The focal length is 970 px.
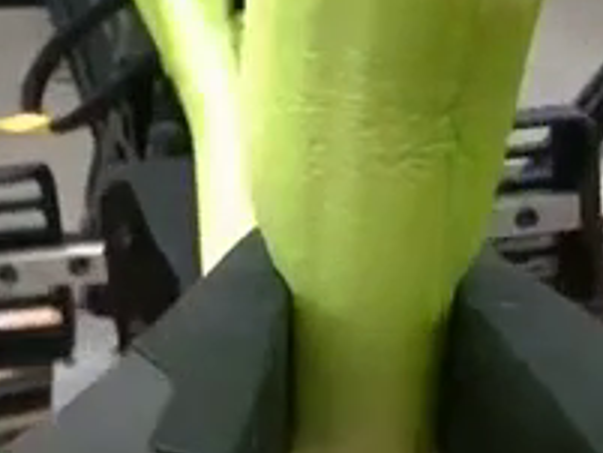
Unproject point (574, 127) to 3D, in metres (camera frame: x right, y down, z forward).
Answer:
(0.075, -0.028, 0.269)

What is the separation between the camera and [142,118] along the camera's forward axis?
374mm

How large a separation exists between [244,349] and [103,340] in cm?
22.0

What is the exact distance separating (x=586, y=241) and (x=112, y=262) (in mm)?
133

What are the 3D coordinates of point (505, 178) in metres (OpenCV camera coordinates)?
(0.057, -0.014, 0.276)

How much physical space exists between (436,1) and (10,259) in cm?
21.1

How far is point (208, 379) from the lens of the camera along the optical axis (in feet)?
0.236

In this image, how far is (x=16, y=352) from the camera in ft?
0.924

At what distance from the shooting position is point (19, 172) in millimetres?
261

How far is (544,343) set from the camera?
0.079m

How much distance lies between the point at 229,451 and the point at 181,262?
0.180m

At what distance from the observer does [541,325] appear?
0.082 metres

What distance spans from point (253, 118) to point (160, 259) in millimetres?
158

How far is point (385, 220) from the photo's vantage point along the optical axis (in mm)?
87

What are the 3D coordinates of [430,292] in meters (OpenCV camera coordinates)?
(0.012, 0.006, 0.091)

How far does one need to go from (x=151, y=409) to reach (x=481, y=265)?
39mm

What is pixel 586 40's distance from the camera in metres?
3.320

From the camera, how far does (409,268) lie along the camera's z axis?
0.292 feet
